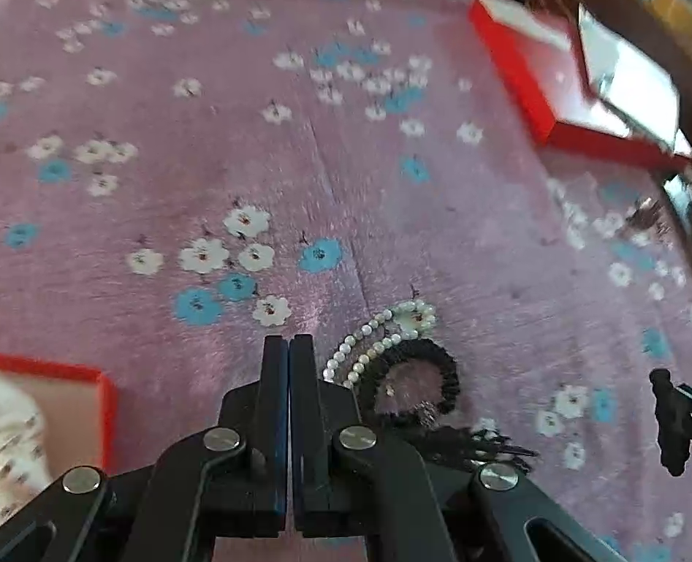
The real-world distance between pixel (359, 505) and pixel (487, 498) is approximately 0.9 in.
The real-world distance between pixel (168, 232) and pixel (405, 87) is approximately 9.7 in.
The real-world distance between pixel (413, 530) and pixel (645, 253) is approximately 15.4 in.
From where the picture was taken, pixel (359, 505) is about 2.9 in away.
